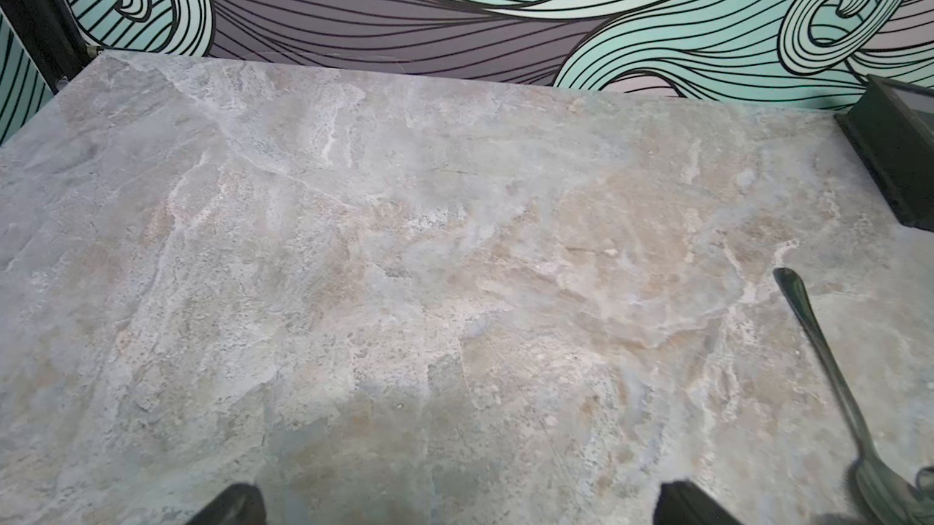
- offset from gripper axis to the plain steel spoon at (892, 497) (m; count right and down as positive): 0.194, 0.081
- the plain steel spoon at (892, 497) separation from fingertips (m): 0.218
